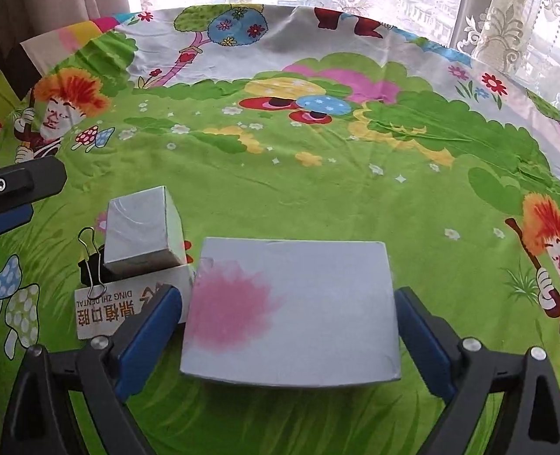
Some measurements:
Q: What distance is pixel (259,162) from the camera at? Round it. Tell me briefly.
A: I'd say 0.20 m.
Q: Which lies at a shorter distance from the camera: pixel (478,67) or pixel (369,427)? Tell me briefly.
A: That would be pixel (369,427).
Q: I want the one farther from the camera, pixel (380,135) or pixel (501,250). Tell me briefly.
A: Pixel (380,135), by depth.
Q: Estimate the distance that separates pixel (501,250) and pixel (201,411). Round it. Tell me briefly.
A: It comes to 0.23 m.
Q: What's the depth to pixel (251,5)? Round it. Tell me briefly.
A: Somewhere near 0.32 m.
